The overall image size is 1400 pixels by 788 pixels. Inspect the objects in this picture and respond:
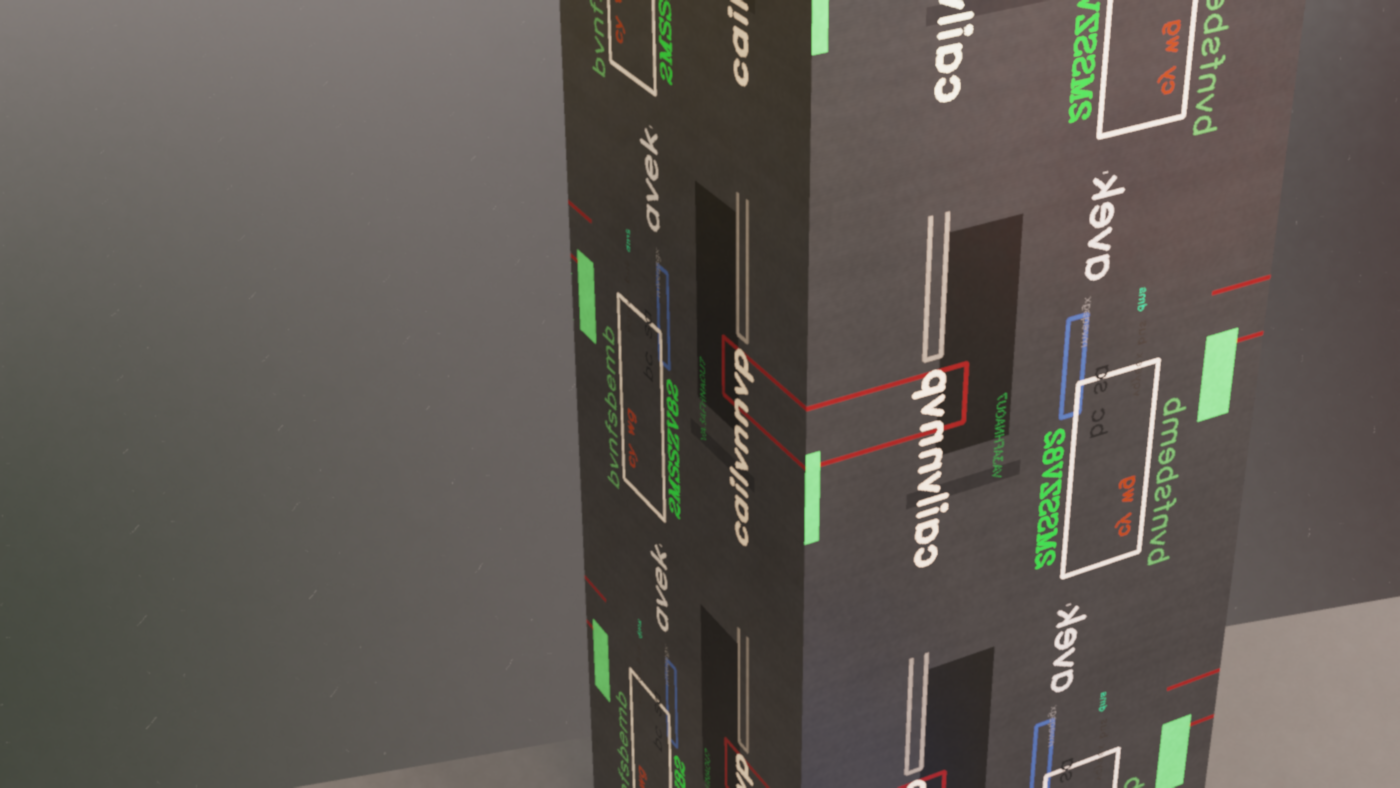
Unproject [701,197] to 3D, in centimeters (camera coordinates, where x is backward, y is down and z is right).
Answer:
(-29.3, -2.5, 0.0)

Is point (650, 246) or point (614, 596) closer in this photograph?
point (650, 246)

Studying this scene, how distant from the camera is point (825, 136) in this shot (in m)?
0.264

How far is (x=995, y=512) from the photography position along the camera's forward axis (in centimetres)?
30.6

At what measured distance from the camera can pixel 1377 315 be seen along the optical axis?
8.187ft

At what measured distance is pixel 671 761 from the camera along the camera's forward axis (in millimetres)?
353

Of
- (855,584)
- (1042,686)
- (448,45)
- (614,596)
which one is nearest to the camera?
(855,584)

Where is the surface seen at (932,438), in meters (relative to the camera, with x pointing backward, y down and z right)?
(-0.294, 0.006, 0.030)

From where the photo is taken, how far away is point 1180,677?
34.0cm

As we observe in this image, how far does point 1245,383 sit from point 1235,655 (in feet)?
0.454

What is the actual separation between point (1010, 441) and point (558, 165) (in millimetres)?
2590

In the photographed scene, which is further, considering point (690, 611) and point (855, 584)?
point (690, 611)

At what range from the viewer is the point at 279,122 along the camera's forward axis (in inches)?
117.84

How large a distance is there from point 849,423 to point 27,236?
8.398 feet

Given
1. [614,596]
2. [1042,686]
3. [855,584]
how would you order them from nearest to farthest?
1. [855,584]
2. [1042,686]
3. [614,596]

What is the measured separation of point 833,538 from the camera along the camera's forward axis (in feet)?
0.962

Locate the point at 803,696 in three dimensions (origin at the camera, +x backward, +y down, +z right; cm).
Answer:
(-30.4, 4.0, 1.4)

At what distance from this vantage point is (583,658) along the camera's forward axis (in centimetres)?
196.8

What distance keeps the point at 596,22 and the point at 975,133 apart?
0.062 metres

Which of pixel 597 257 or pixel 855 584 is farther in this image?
pixel 597 257

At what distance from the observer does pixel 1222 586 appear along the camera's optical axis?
1.101 ft

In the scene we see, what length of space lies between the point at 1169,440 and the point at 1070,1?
72 millimetres

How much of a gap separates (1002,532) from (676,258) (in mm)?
58
